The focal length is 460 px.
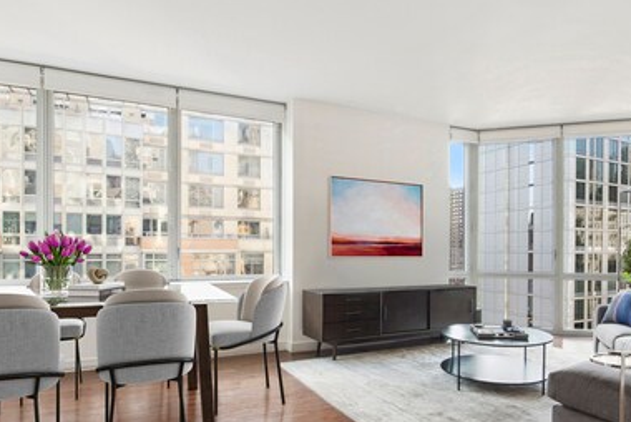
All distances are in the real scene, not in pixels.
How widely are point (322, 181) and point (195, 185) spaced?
4.46 ft

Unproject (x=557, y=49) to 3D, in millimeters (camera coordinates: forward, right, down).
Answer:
(3682, 1916, -1263)

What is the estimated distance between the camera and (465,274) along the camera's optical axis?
6.03m

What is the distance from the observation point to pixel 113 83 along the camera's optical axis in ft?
15.0

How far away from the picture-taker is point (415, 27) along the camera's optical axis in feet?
11.3

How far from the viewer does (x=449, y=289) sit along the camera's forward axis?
16.9 feet

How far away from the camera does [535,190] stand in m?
5.94

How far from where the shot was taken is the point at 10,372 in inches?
82.8

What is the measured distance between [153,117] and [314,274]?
231cm

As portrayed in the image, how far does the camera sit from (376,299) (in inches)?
186

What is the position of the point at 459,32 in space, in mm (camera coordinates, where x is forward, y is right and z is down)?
(3479, 1067, -1298)

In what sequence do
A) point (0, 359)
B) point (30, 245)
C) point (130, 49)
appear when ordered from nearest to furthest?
point (0, 359) → point (30, 245) → point (130, 49)

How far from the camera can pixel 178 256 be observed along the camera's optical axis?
4764 millimetres

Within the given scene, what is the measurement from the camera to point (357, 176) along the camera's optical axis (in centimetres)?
536

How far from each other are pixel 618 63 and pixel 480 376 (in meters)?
2.90

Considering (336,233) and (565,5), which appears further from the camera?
(336,233)

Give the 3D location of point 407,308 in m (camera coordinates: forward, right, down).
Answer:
(4.93, 1.02, 1.07)

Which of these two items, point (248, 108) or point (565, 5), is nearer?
point (565, 5)

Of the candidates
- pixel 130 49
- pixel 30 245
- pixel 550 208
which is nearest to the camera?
pixel 30 245

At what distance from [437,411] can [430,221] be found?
3.09m

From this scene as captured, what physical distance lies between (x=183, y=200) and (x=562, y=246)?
460cm

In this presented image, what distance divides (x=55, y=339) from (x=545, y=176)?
5.70 metres

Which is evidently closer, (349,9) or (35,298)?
(35,298)
